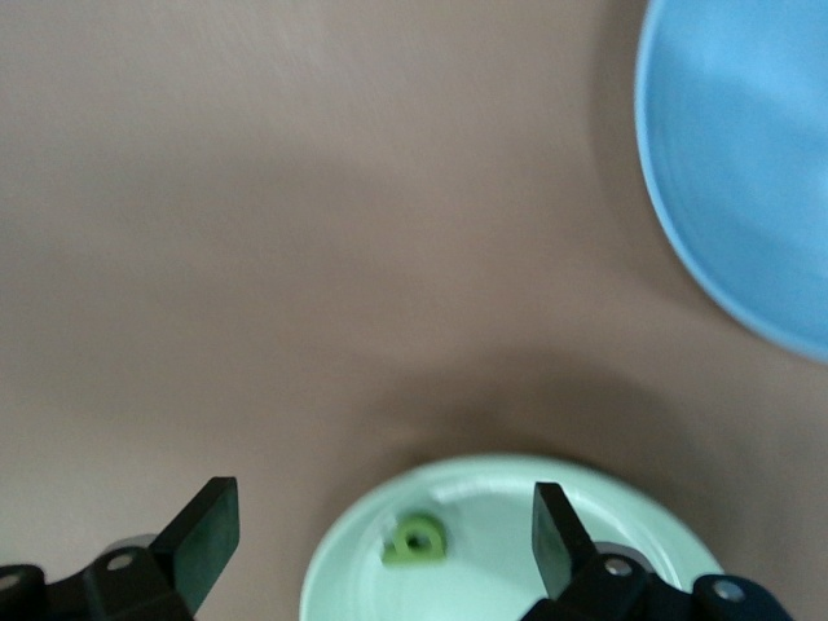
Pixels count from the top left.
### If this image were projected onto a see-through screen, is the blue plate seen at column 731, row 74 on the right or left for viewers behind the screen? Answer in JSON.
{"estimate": "left"}

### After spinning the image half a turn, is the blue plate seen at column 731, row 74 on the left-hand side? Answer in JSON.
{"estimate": "yes"}

